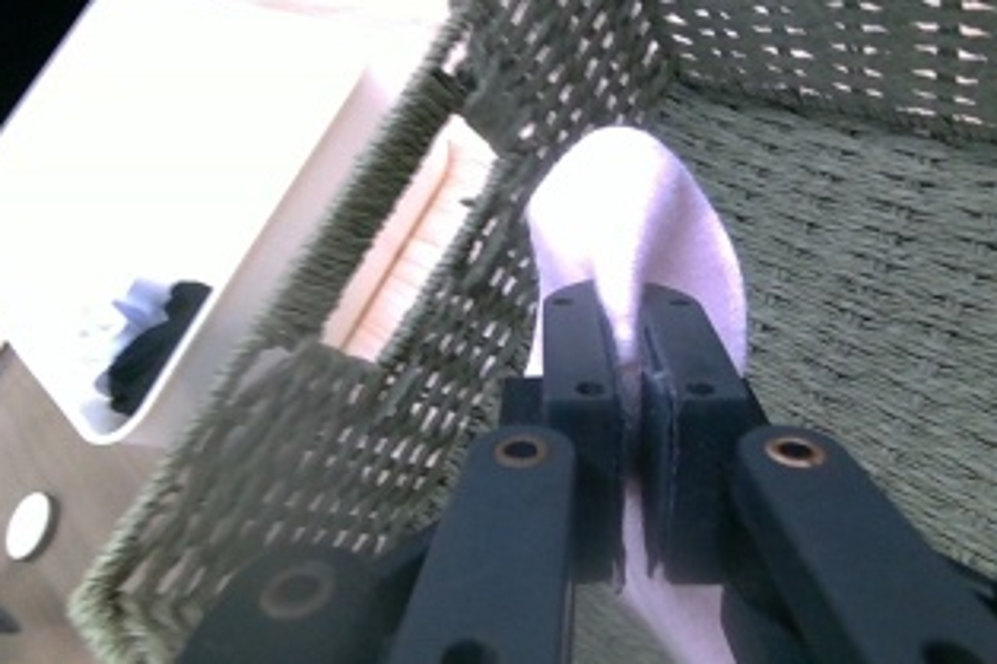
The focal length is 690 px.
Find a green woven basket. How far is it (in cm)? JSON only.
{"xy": [928, 84], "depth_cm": 22.0}
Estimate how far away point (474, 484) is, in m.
0.07
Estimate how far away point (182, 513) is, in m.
0.18
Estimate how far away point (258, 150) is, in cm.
39.8
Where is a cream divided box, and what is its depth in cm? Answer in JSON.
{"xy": [160, 173], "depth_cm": 42.5}
